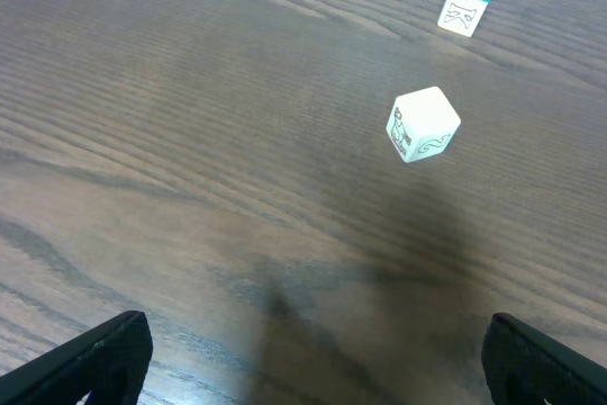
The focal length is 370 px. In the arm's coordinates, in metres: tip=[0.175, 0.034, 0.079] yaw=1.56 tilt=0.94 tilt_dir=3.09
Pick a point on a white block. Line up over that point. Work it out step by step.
White block: pixel (425, 122)
Spot straight below the gripper: (300, 360)
Error right in the picture: about 0.067 m
Error up in the picture: about 0.124 m
Picture right, in the arm's axes = (cos(yaw), sin(yaw)) = (cos(1.56), sin(1.56)) = (0.011, 1.000)
Picture up, in the arm's axes = (-sin(yaw), cos(yaw)) = (-1.000, 0.011)
Move = error right * picture right + error up * picture up = 0.067 * (0.011, 1.000) + 0.124 * (-1.000, 0.011) = (-0.123, 0.068) m
New position = tip + move = (0.175, 0.034) + (-0.123, 0.068) = (0.052, 0.102) m
Distance to move = sqrt((-0.123)^2 + 0.068^2) = 0.141 m
Already lined up (within 0.02 m)? 0.141 >= 0.02, so no
